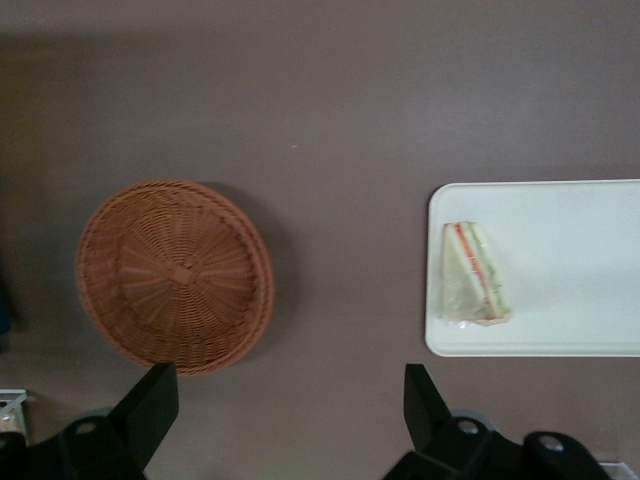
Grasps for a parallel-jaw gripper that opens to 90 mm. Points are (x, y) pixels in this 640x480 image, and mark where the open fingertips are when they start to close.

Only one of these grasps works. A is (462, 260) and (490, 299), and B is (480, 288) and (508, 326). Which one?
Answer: B

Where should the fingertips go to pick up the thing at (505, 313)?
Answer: [[478, 307], [515, 311]]

